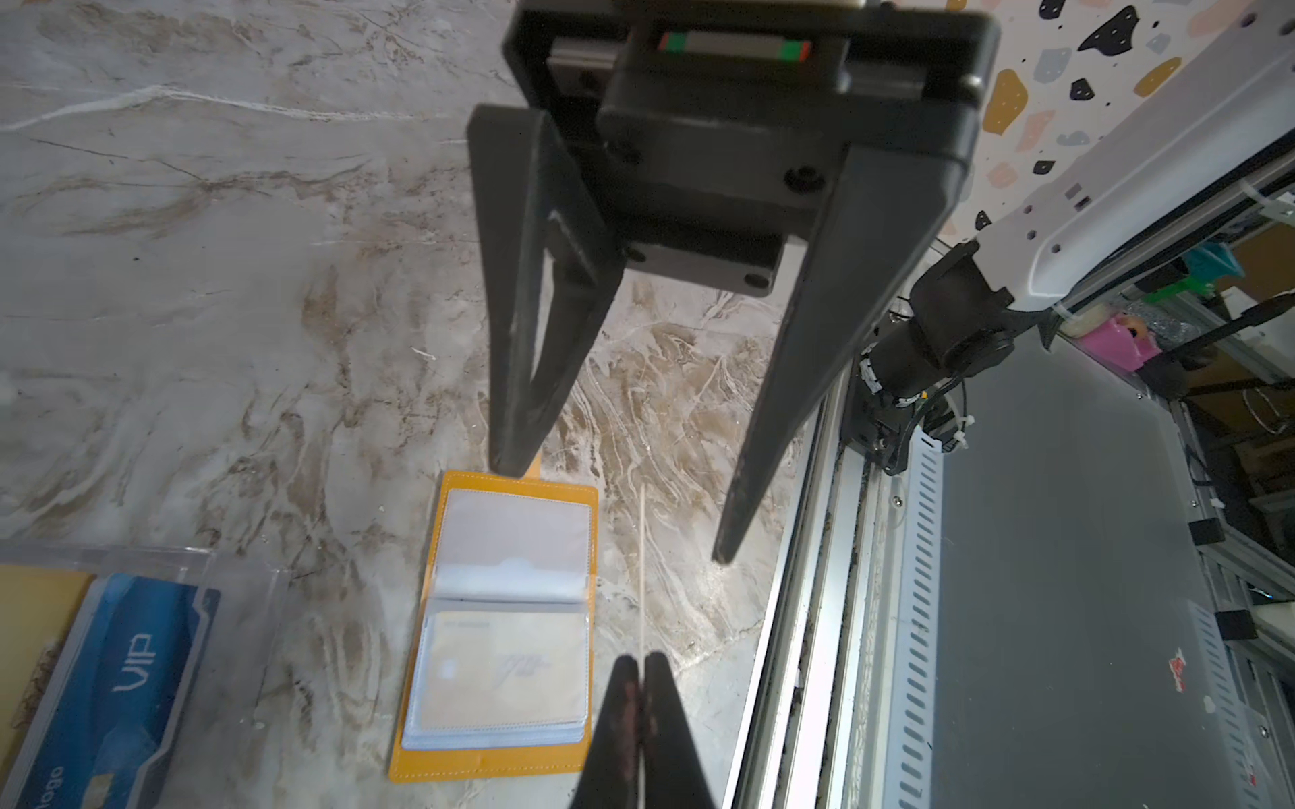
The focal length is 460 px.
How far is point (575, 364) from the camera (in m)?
0.143
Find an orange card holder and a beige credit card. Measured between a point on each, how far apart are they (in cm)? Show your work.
Orange card holder: pixel (491, 760), depth: about 24.6 cm
Beige credit card: pixel (504, 666), depth: about 26.1 cm
Offset in the image plane: about 4.0 cm
Depth offset = 26.1 - 24.6 = 1.5 cm
Distance = sqrt(offset in the image plane^2 + depth offset^2) = sqrt(4.0^2 + 1.5^2) = 4.3 cm
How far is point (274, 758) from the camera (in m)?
0.222
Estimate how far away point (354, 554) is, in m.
0.269
